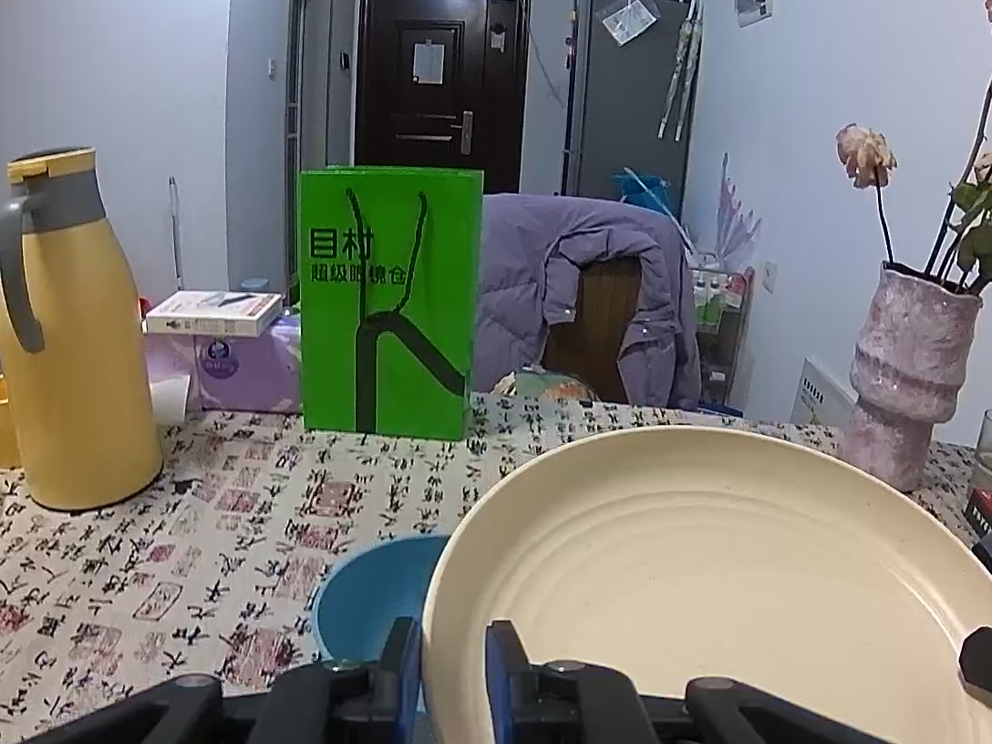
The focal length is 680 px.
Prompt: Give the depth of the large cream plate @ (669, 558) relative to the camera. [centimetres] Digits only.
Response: 21.4

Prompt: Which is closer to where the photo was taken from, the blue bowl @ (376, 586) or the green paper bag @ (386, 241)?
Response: blue bowl

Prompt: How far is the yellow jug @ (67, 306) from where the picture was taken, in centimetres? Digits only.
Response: 49.0

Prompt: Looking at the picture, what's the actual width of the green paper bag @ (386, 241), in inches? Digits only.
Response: 7.0

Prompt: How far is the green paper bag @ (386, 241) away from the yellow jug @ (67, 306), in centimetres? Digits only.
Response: 30.9

